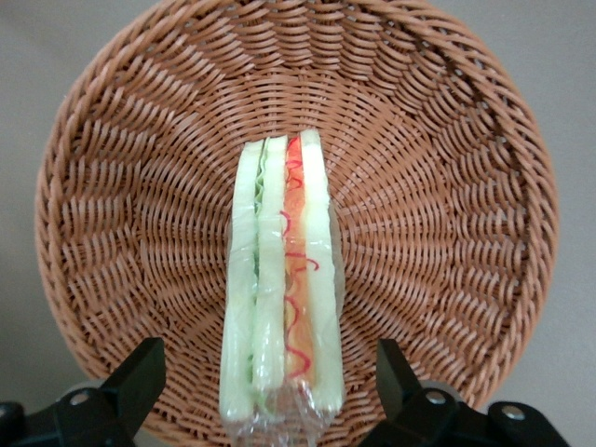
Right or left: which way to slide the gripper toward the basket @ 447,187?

Right, as far as I can tell.

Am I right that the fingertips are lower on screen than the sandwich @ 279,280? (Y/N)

Y.

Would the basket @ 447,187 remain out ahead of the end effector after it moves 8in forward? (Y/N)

N

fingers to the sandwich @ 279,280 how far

About 0.031m from the sandwich @ 279,280.

